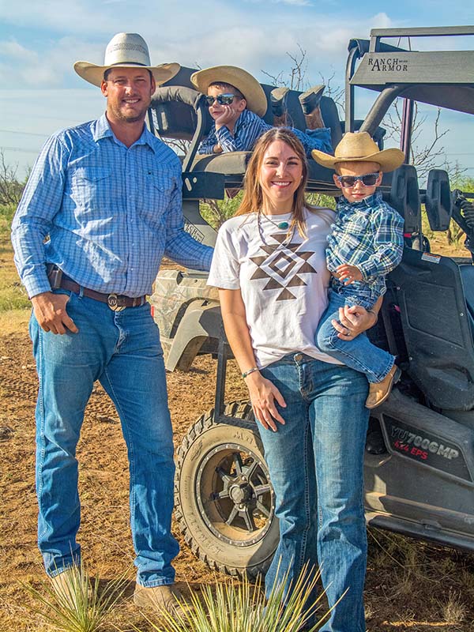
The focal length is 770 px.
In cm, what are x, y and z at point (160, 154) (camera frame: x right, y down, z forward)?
(-34, -72, 343)

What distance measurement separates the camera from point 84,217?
127 inches

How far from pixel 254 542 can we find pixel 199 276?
129 centimetres

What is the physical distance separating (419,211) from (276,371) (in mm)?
997

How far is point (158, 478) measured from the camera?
3363mm

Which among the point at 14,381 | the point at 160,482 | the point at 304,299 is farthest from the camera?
the point at 14,381

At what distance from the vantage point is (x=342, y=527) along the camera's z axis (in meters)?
2.77

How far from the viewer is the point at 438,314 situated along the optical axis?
3123 millimetres

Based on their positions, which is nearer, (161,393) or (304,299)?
(304,299)

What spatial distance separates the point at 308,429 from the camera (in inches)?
115

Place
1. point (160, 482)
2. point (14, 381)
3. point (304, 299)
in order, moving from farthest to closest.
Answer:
point (14, 381) → point (160, 482) → point (304, 299)

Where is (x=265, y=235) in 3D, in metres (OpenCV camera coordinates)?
(0.11, -0.30, 2.89)

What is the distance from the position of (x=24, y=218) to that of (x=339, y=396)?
1489mm

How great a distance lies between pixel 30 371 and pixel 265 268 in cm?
483

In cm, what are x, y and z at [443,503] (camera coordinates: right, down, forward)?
(84, 76, 311)

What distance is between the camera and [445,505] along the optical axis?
10.2 ft

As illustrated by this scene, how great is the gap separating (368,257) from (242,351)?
1.93ft

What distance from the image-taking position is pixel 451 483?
3.10m

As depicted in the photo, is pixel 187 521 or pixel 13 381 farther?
pixel 13 381

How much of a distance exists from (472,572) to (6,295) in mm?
9280

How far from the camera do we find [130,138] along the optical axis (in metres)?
3.37

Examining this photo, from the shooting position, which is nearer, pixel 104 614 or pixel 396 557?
pixel 104 614

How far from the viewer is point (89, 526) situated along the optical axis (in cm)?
416
